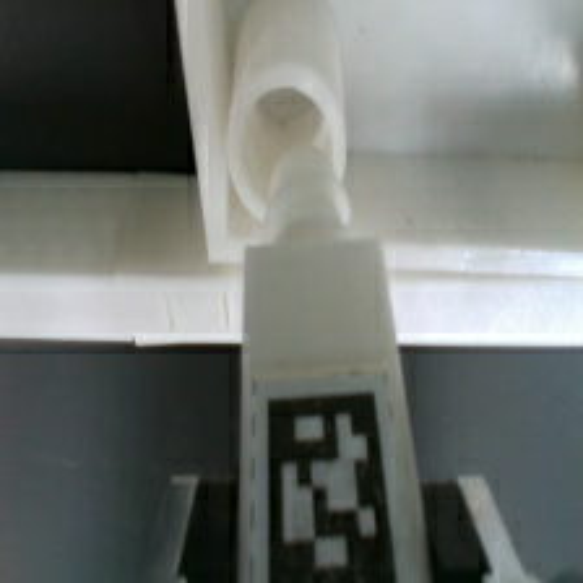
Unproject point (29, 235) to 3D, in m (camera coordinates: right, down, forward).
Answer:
(-0.093, -0.010, 0.144)

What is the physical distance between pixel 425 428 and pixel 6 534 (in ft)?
1.01

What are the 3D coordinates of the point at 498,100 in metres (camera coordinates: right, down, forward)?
(0.067, -0.035, 0.137)

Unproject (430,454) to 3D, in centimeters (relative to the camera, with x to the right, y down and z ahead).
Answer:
(8.0, 5.6, 24.3)

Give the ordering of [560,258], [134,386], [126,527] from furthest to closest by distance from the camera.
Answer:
[126,527] > [134,386] > [560,258]

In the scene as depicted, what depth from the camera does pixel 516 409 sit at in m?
0.22

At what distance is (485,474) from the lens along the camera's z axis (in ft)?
0.83

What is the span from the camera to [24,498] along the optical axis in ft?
0.93

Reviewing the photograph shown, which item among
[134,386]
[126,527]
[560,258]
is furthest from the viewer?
[126,527]

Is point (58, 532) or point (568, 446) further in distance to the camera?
point (58, 532)

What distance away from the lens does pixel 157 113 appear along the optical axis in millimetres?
145

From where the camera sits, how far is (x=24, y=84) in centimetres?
14.2

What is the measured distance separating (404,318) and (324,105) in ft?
0.19

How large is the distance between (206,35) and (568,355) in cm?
19.0

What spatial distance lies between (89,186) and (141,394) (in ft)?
0.29

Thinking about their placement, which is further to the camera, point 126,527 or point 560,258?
point 126,527

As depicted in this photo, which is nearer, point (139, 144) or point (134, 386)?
point (139, 144)

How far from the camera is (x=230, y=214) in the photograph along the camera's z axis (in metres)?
0.13

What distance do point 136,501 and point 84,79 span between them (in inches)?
7.35

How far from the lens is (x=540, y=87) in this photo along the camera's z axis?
13.5 centimetres

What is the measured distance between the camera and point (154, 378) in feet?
0.71

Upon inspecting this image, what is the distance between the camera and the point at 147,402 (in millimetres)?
227

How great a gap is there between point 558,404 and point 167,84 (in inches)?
8.32
